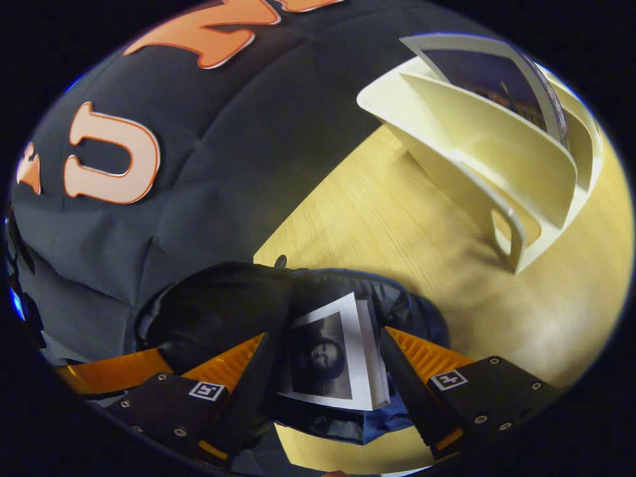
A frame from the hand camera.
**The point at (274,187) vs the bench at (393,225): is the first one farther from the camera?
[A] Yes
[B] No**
A

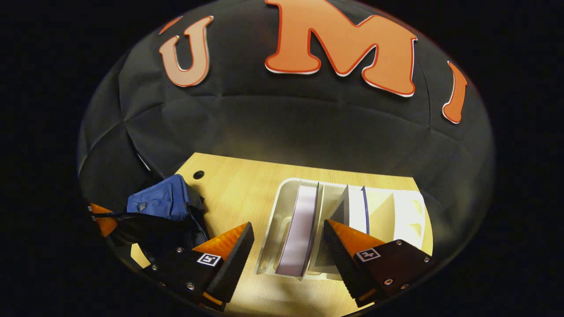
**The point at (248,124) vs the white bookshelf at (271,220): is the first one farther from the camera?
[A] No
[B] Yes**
B

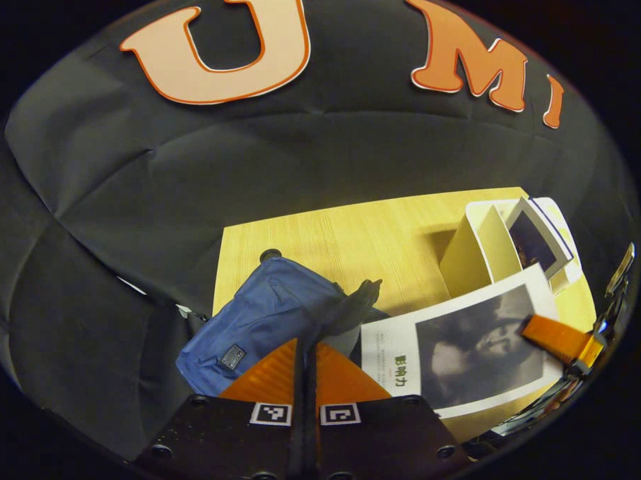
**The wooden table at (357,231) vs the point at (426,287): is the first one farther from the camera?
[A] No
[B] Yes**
B

